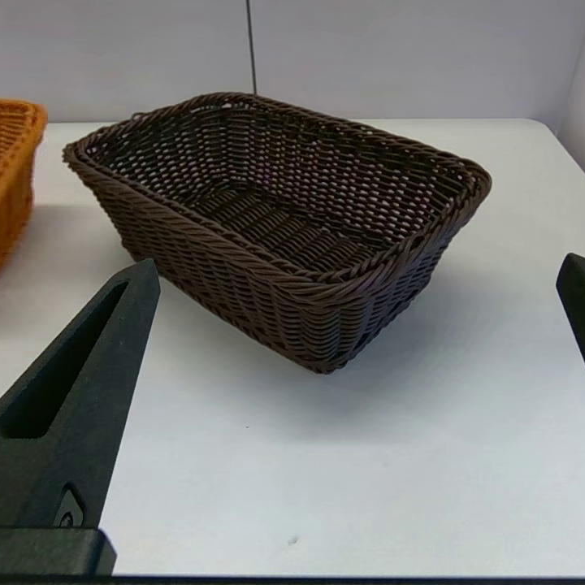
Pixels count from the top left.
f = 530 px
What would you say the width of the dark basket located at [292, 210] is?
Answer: 19.5cm
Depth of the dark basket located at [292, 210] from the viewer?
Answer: 51.1cm
